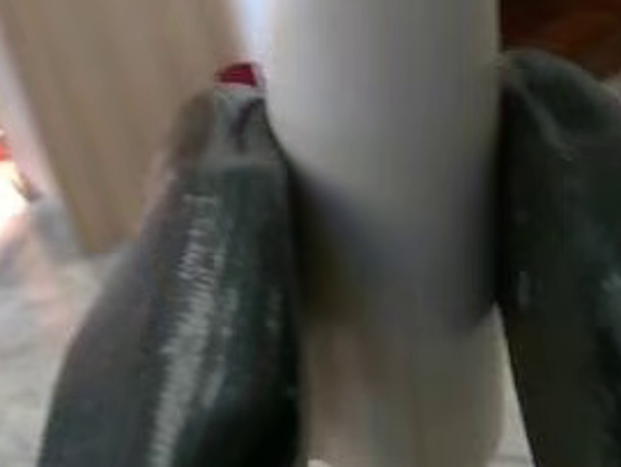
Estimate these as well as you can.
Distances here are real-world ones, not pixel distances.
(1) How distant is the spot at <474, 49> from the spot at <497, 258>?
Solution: 0.8 inches.
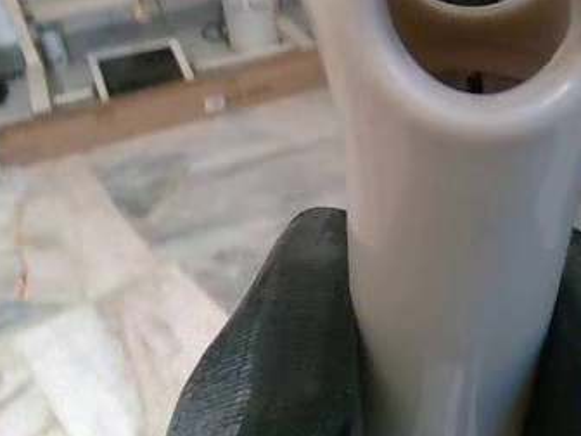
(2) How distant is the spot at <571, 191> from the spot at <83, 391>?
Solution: 45.3 inches.
